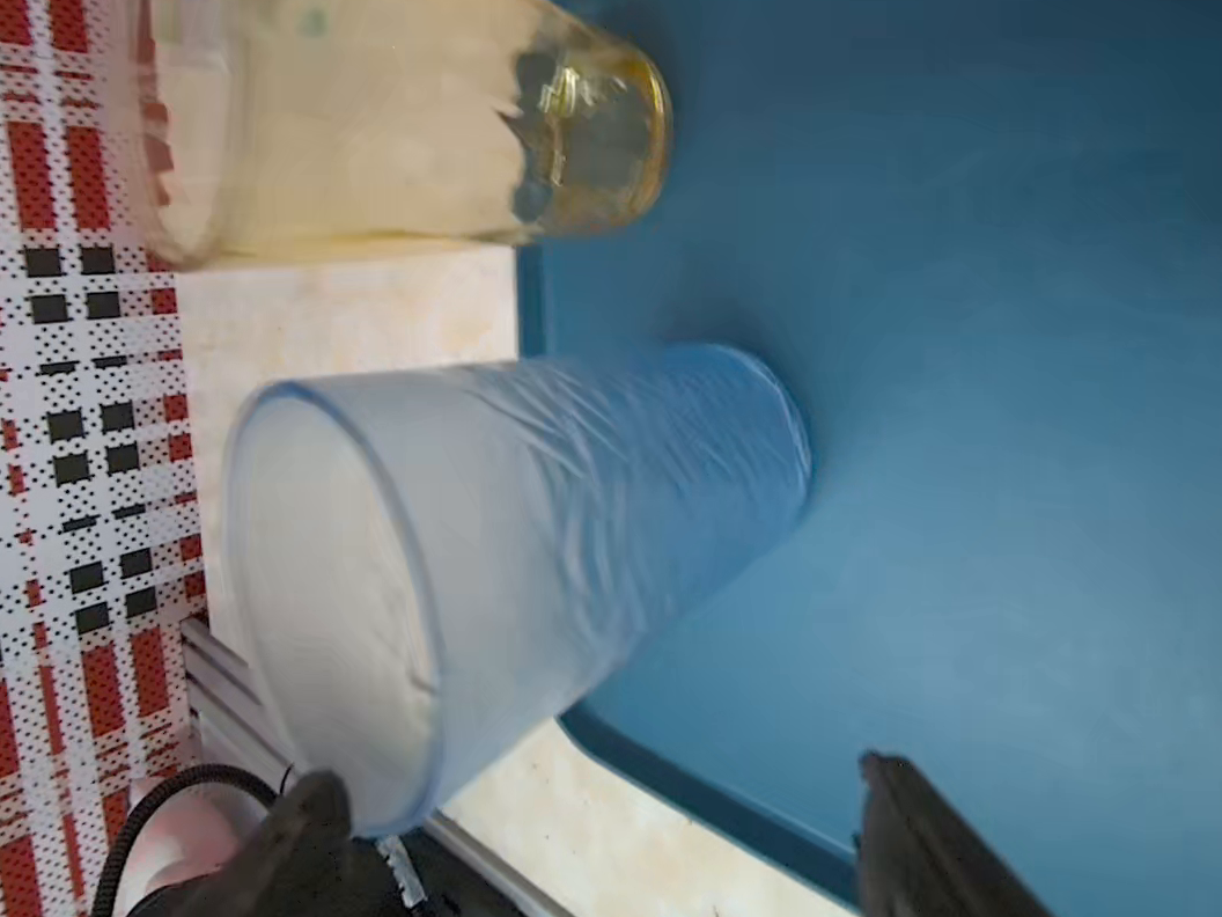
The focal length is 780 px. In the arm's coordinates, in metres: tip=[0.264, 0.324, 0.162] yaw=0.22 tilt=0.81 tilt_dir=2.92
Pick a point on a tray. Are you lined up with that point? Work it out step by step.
Tray: pixel (1180, 199)
Spot straight below the gripper: (997, 536)
Gap right in the picture: about 0.031 m
Gap up in the picture: about 0.078 m
Picture right, in the arm's axes = (cos(yaw), sin(yaw)) = (cos(0.22), sin(0.22)) = (0.976, 0.218)
Picture up, in the arm's axes = (-sin(yaw), cos(yaw)) = (-0.218, 0.976)
Move = gap right * picture right + gap up * picture up = 0.031 * (0.976, 0.218) + 0.078 * (-0.218, 0.976) = (0.013, 0.083) m
Goal = tip + move = (0.264, 0.324) + (0.013, 0.083) = (0.277, 0.407) m
Length of the move = sqrt(0.013^2 + 0.083^2) = 0.084 m
Lined up (within 0.02 m)? 0.084 >= 0.02, so no
